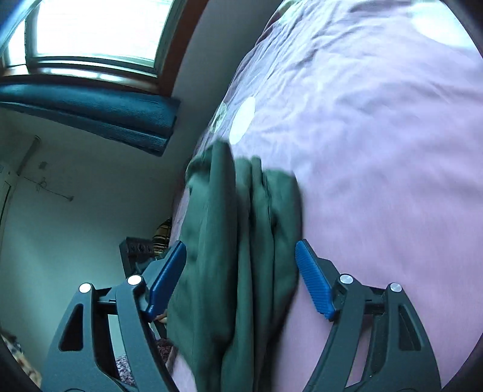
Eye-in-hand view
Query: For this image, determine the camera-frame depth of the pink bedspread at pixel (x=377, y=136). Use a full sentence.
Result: Along the camera's viewing axis, the pink bedspread at pixel (x=377, y=136) is 103 mm out.
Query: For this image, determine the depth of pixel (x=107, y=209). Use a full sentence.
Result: Along the camera's viewing axis, pixel (x=107, y=209) is 1122 mm out.
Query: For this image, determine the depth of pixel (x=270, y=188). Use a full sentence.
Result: Along the camera's viewing axis, pixel (x=270, y=188) is 167 mm out.
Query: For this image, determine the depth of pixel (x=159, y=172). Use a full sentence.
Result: Along the camera's viewing axis, pixel (x=159, y=172) is 1331 mm out.
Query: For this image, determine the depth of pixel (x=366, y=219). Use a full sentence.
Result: Along the camera's viewing axis, pixel (x=366, y=219) is 103 mm out.
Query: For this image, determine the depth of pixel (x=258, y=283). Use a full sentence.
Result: Along the camera's viewing axis, pixel (x=258, y=283) is 131 mm out.
